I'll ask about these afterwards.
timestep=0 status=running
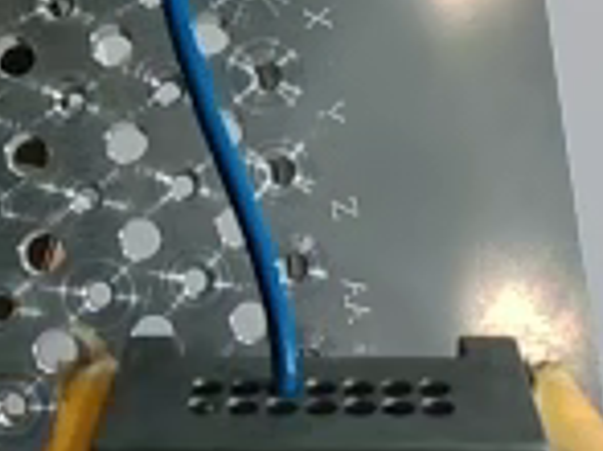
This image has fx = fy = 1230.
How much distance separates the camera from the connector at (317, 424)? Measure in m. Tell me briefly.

Maybe 0.11 metres.

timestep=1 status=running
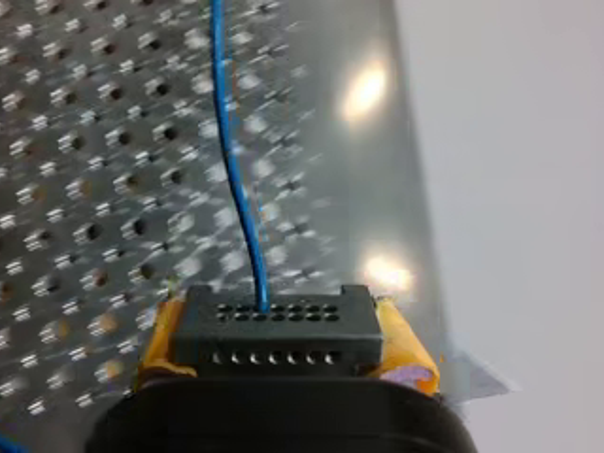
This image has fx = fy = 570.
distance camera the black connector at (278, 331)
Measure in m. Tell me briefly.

It's about 0.11 metres away.

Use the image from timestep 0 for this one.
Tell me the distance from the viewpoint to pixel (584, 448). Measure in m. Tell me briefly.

Around 0.12 metres.

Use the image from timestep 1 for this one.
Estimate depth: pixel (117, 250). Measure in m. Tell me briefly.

Its depth is about 0.24 metres.

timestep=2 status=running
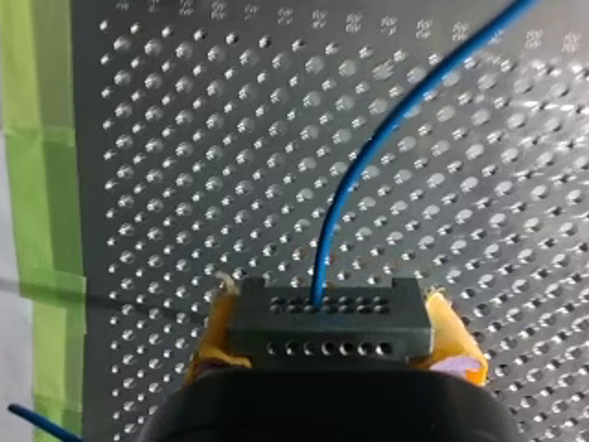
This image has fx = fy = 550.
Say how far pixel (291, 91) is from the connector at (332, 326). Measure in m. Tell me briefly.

Best guess: 0.25 metres.

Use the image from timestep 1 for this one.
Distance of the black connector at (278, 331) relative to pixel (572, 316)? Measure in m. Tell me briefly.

approx 0.22 metres

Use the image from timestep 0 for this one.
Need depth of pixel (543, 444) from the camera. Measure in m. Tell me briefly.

Approximately 0.11 metres.

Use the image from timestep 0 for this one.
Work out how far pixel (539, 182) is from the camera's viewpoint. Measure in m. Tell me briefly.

About 0.26 metres.

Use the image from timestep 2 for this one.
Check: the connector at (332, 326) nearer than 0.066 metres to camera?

no

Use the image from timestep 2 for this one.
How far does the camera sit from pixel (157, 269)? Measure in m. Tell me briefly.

Estimated at 0.39 metres.

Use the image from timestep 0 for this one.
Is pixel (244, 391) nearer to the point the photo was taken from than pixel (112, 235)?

yes

